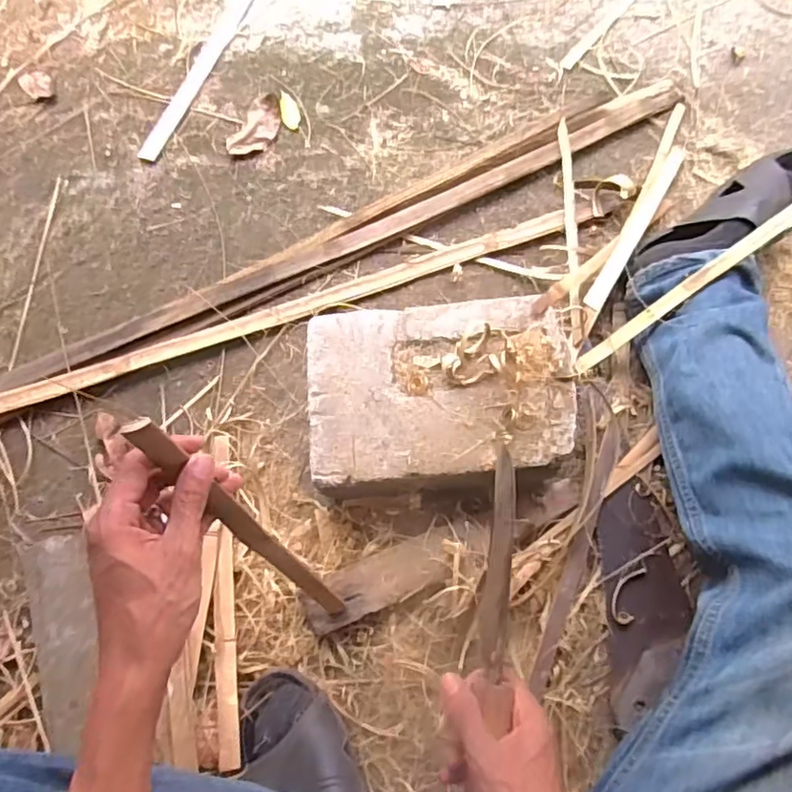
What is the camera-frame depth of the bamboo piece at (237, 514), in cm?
48.8
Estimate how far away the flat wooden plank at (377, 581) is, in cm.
64.2
